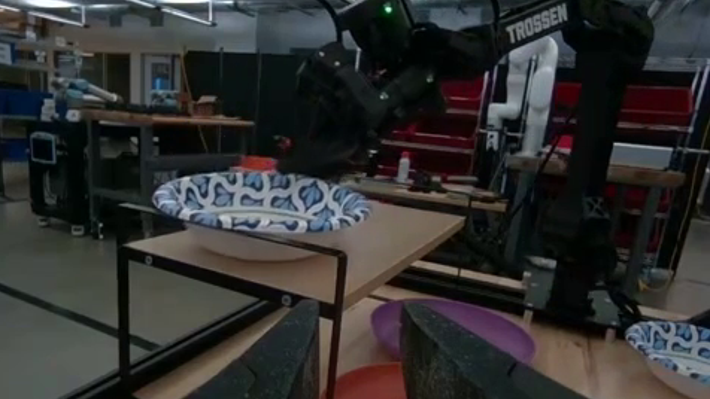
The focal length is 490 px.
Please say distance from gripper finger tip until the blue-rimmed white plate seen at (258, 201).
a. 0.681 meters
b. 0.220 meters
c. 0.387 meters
c. 0.387 meters

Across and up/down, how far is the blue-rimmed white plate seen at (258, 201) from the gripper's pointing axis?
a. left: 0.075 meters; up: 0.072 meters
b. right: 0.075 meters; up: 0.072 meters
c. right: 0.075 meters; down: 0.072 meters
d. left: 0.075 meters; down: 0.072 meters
d. left: 0.075 meters; down: 0.072 meters

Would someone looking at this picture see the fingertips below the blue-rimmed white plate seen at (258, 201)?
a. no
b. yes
b. yes

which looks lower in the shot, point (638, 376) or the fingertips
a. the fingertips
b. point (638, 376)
b. point (638, 376)

